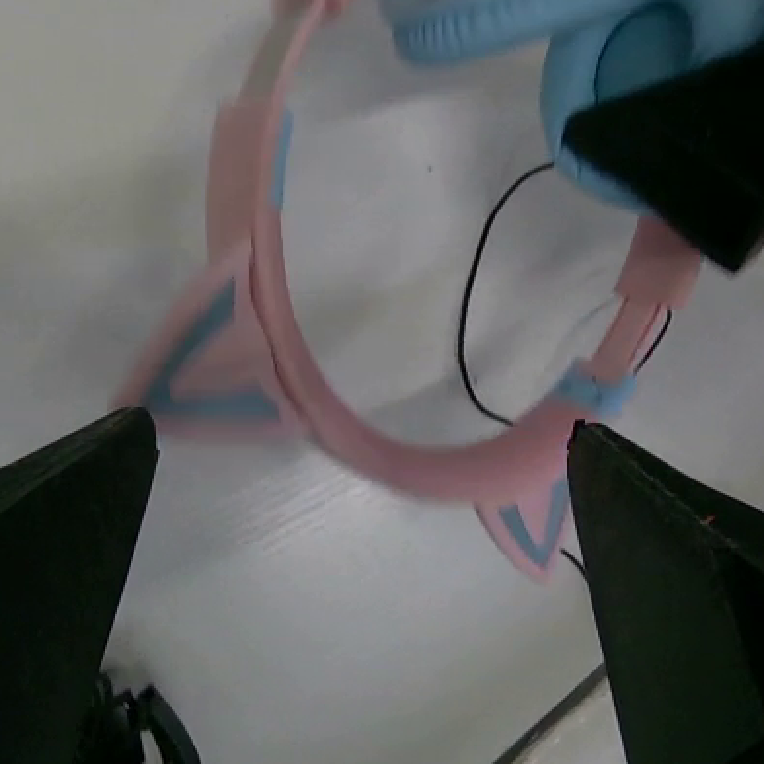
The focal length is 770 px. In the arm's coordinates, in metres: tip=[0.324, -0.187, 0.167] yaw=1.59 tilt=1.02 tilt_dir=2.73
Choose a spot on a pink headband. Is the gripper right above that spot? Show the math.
Pink headband: pixel (229, 371)
Going straight down, the gripper lands at: (221, 409)
Gap right in the picture ≈ -0.001 m
Gap up in the picture ≈ 0.011 m
Picture right, in the arm's axes = (cos(yaw), sin(yaw)) = (cos(1.59), sin(1.59)) = (-0.019, 1.000)
Picture up, in the arm's axes = (-sin(yaw), cos(yaw)) = (-1.000, -0.019)
Move = gap right × picture right + gap up × picture up = -0.001 × (-0.019, 1.000) + 0.011 × (-1.000, -0.019) = (-0.011, -0.001) m
Goal = tip + move = (0.324, -0.187) + (-0.011, -0.001) = (0.313, -0.188) m
Distance to move = √((-0.011)² + (-0.001)²) = 0.011 m
Lined up (within 0.02 m)? 0.011 < 0.02, so yes
